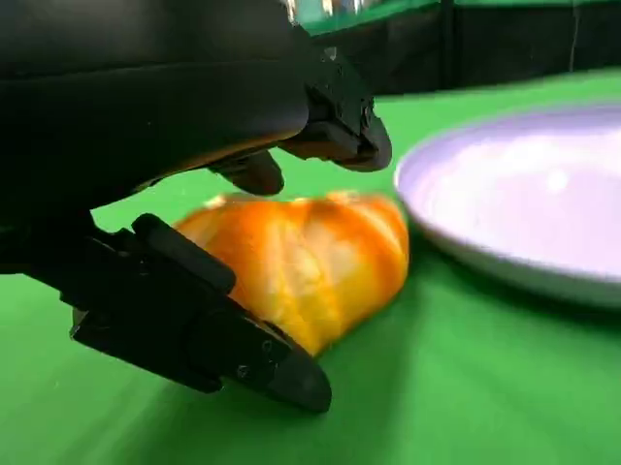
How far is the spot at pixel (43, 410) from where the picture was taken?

Close to 141 millimetres.

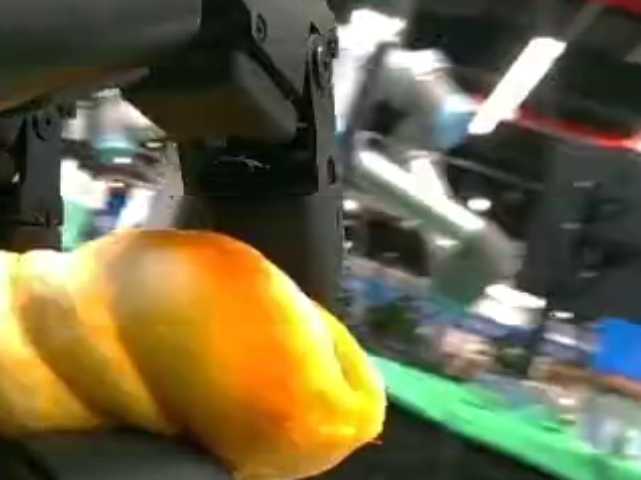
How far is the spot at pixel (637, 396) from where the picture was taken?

Close to 1102 millimetres.

